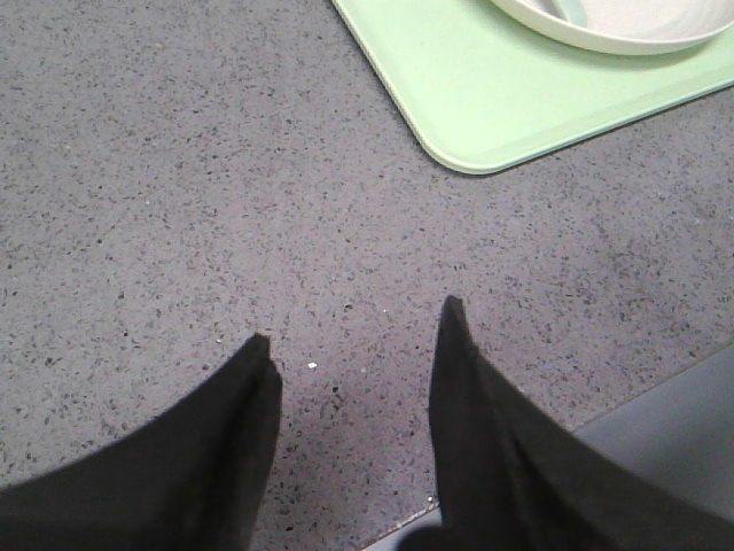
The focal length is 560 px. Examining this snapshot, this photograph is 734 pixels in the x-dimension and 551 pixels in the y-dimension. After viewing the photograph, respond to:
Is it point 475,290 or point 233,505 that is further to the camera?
point 475,290

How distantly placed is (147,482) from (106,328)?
8.55 inches

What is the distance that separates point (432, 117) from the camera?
13.45 inches

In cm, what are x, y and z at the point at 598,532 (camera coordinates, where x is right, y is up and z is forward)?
(2.5, -3.0, 6.1)

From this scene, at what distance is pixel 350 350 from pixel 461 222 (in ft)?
0.32

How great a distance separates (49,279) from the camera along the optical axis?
27.1 centimetres

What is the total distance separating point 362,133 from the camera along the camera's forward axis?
33.4 cm

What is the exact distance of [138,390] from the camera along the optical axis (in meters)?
0.25

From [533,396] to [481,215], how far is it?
10.2 centimetres

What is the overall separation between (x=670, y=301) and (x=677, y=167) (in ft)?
0.31

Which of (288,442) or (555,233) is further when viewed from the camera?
(555,233)

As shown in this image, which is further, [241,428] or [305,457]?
[305,457]

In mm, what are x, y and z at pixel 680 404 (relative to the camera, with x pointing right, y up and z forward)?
(151, -74, 273)

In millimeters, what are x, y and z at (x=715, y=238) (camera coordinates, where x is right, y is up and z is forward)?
(199, 7, 326)

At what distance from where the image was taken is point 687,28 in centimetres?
39.9

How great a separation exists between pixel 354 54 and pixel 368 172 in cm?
9.2

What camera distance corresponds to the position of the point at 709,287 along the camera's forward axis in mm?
309

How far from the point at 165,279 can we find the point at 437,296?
0.14 meters

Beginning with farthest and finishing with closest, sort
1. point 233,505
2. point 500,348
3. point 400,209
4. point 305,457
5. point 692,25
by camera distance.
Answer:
1. point 692,25
2. point 400,209
3. point 500,348
4. point 305,457
5. point 233,505

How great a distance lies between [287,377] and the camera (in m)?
0.26

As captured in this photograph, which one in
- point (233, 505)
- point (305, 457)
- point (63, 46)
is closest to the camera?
point (233, 505)

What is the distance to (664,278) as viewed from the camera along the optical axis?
30.9 cm

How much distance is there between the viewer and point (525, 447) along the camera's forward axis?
0.259 ft
